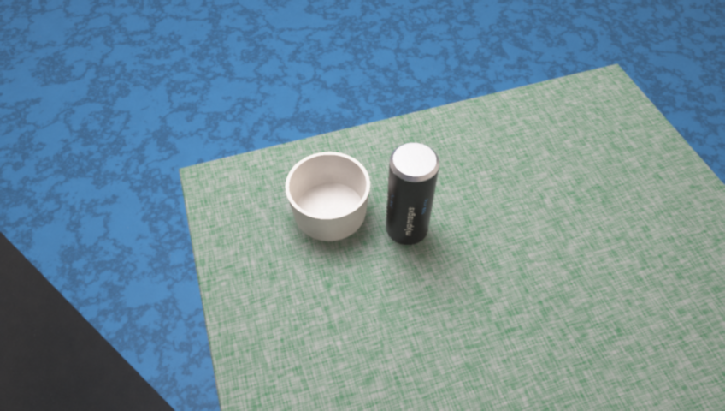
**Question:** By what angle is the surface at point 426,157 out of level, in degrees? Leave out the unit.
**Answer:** 0

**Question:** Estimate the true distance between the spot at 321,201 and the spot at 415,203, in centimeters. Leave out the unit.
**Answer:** 15.6

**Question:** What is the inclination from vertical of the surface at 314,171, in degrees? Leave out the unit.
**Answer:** 5

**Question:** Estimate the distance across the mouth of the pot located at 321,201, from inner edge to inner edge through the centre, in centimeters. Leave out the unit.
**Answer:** 9.3

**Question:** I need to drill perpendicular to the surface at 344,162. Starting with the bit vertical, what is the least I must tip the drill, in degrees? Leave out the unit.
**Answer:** 85

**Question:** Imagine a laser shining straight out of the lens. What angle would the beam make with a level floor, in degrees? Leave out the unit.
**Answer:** 55

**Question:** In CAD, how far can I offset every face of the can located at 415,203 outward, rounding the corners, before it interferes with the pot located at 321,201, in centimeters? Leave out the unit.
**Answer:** 2.4

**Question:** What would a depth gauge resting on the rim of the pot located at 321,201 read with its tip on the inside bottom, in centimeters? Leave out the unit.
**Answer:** 5.2

